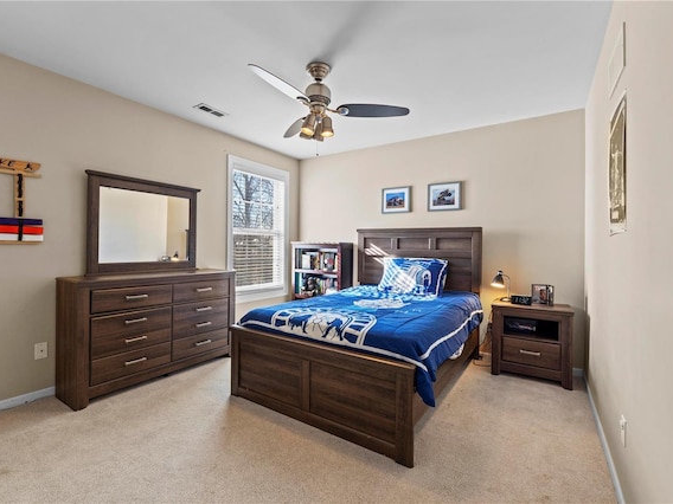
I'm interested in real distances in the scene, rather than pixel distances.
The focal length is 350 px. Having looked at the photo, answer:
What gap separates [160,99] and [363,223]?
2.76 meters

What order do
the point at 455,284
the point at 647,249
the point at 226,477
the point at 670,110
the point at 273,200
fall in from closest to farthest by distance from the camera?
the point at 670,110 → the point at 647,249 → the point at 226,477 → the point at 455,284 → the point at 273,200

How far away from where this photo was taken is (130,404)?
2614 millimetres

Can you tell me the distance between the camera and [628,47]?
5.49 feet

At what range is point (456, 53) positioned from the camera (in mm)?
2471

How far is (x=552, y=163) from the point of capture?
357cm

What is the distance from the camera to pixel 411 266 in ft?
12.6

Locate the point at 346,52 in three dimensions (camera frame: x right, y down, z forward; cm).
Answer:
(7, -141, 245)

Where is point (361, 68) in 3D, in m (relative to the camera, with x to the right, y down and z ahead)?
(0.19, -1.40, 2.64)

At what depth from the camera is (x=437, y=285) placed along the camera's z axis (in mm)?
3644

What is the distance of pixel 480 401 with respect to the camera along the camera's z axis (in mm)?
2741

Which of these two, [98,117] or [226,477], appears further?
[98,117]

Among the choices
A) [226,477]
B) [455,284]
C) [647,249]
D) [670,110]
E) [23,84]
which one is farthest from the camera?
[455,284]

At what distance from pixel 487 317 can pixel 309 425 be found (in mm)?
2480

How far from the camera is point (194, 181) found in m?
3.86

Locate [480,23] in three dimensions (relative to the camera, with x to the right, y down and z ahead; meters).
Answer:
(0.88, -1.41, 2.14)

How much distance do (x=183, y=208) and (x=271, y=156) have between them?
1.65 m

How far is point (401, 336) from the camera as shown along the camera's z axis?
2067 millimetres

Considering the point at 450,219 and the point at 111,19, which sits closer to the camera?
the point at 111,19

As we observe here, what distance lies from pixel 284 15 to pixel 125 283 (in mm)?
2312

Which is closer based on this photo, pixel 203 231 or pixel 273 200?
pixel 203 231

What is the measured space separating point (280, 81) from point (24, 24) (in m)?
1.68

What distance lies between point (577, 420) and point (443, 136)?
311 centimetres
